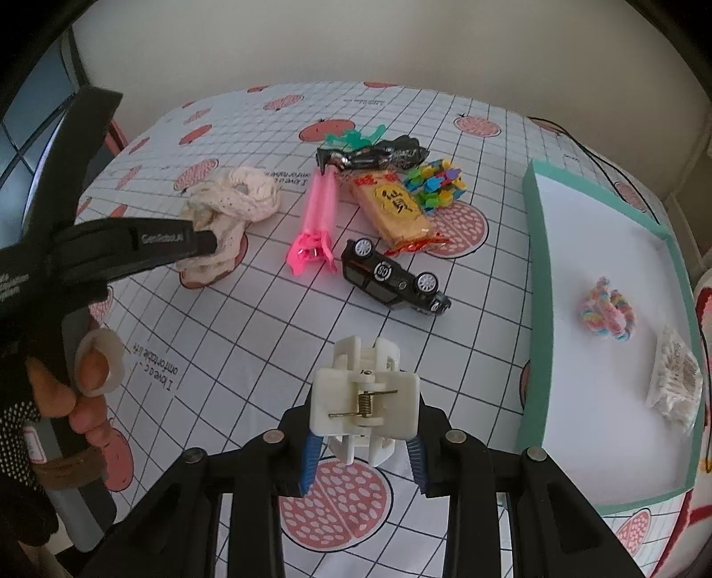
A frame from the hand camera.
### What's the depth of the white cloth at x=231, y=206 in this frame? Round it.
About 18 centimetres

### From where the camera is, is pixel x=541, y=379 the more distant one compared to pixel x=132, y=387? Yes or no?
No

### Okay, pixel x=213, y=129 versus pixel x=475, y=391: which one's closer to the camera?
Pixel x=475, y=391

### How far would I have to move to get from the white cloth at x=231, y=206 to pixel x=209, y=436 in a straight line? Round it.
About 16 centimetres

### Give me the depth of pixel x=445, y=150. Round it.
About 25 centimetres

